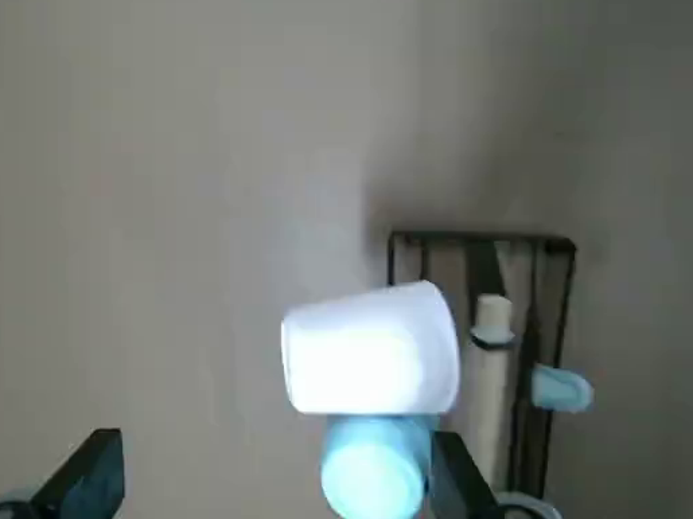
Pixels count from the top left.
<question>pointing at the light blue cup at (x=376, y=465): required horizontal and vertical move
Give it in inches.</question>
<answer>1.7 in to the right / 2.8 in down</answer>
<question>How far away is the white cup at (x=373, y=354) from the hand's fingertips? Give it in inches.</question>
<answer>4.7 in</answer>
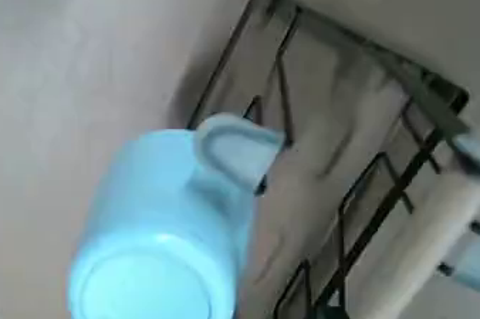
<question>How far away is the light blue cup at (x=158, y=267) from the hand's fingertips? Give it in inches.</question>
<answer>0.8 in</answer>
